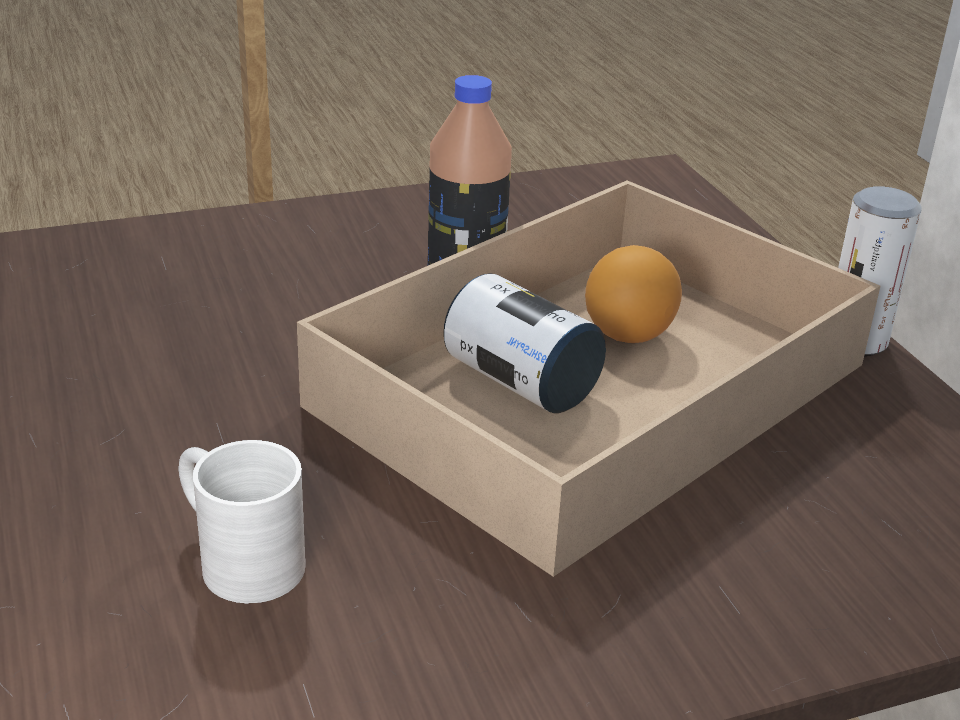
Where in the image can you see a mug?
[247, 533]

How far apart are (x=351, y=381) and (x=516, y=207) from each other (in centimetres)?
42.7

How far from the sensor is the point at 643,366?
1.051m

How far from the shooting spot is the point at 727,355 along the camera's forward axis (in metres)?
1.070

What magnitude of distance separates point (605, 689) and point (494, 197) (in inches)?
18.51

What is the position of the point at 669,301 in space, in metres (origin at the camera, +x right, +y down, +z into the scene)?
(0.152, -0.047, 1.043)

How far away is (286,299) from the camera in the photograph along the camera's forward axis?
3.692ft

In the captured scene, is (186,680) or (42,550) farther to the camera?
(42,550)

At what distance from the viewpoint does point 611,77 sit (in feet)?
13.664

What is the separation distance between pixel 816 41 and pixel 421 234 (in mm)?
3671

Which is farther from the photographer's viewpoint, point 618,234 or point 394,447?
point 618,234

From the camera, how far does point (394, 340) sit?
1029 mm

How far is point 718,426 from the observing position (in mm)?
923

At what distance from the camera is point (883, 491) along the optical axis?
92.8 centimetres

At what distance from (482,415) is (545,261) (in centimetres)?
20.4

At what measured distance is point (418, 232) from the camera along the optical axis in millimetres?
1242

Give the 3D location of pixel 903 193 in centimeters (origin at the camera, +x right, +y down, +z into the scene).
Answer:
(33.9, -13.3, 103.9)

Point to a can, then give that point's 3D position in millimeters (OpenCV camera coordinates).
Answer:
[881, 251], at (317, -86, 1026)

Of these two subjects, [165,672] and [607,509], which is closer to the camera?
[165,672]
